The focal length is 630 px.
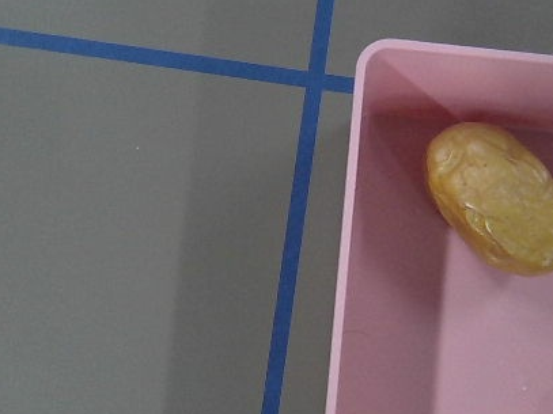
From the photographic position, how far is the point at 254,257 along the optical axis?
14.93 inches

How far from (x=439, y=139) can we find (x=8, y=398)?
29.1cm

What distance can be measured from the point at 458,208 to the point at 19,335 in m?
0.26

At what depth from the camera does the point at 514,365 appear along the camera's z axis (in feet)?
1.21

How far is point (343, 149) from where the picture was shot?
1.259ft

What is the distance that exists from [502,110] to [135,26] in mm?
223

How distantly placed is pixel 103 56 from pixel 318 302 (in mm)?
198

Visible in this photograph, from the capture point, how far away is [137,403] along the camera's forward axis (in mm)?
373

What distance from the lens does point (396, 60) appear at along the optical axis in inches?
11.66

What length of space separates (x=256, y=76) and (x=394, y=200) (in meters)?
0.11

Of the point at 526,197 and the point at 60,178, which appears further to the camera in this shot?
the point at 60,178

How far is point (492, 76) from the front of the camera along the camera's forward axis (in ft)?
1.01

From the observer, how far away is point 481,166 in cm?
33.4

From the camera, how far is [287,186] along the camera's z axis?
1.254 feet

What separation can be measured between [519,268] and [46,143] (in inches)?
11.13

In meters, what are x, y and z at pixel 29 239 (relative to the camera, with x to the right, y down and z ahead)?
(-0.148, 0.020, 0.381)

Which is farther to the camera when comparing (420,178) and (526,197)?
(420,178)

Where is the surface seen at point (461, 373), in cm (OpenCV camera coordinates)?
(10.9, 9.9, 37.0)

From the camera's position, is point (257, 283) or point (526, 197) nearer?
point (526, 197)

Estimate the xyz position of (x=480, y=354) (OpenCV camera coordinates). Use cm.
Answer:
(12.1, 8.8, 37.1)

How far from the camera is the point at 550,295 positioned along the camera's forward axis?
37.3 cm
